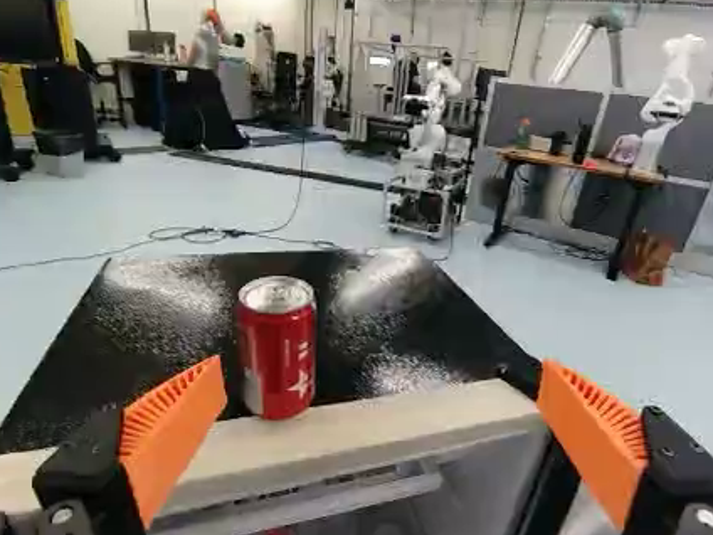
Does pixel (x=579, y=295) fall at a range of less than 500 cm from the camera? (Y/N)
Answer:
Y.
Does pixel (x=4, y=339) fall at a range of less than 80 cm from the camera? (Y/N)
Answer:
N.
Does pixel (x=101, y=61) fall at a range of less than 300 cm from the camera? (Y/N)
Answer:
N.
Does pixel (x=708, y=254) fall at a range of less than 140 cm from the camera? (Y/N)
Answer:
N.
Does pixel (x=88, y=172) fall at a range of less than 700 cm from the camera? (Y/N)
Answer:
Y.
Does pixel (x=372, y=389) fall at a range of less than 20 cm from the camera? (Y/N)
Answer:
N.
